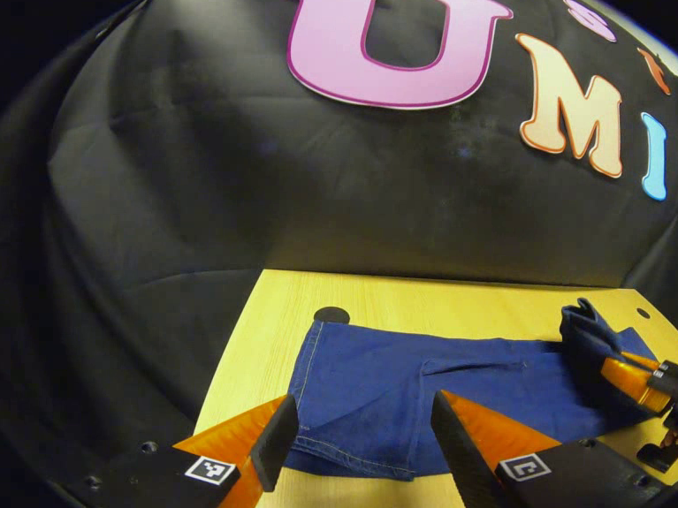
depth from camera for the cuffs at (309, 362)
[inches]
about 13.4 in
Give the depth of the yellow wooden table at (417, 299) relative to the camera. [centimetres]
about 48.1 cm
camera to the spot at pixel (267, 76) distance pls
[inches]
about 13.2 in
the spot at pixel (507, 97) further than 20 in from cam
no
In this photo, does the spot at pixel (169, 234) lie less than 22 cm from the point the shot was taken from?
no
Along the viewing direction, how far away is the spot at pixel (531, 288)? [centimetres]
about 52.0 cm
